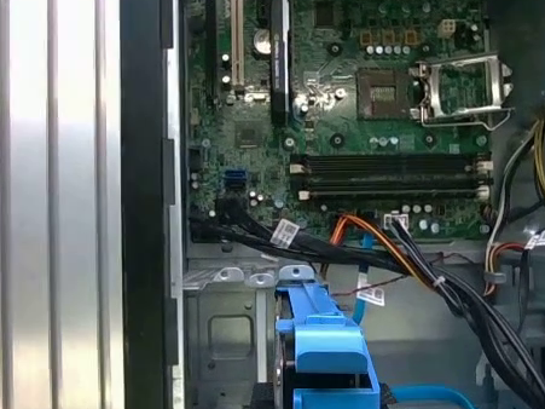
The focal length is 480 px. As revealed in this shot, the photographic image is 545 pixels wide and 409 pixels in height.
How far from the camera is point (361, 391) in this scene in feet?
0.362

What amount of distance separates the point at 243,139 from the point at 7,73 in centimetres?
21.0

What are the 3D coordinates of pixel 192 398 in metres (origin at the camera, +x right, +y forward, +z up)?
(-0.065, 0.384, -0.157)

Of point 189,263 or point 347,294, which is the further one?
point 189,263

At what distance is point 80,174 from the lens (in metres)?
0.403

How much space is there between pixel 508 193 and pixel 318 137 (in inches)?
6.37

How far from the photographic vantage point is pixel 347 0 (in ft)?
1.301

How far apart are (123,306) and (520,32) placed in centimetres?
33.4

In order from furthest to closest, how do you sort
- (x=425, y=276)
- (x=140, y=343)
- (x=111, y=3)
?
1. (x=111, y=3)
2. (x=425, y=276)
3. (x=140, y=343)

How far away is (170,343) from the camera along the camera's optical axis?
22.6 cm

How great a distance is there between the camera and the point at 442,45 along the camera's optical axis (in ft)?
1.288

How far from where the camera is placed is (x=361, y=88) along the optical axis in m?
0.390

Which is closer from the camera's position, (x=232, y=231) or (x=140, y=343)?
(x=140, y=343)

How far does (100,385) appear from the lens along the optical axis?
0.390 m

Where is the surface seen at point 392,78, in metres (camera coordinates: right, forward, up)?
(0.098, 0.391, 0.103)

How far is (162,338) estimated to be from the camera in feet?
0.729

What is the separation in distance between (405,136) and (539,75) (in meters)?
0.104

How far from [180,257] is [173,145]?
5.3cm

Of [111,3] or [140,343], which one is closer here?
[140,343]

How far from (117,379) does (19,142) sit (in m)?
0.213

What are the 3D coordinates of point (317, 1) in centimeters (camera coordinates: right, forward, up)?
(3.7, 39.6, 16.6)

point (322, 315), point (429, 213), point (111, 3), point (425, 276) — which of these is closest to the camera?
point (322, 315)

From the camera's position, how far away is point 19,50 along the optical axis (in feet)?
1.352
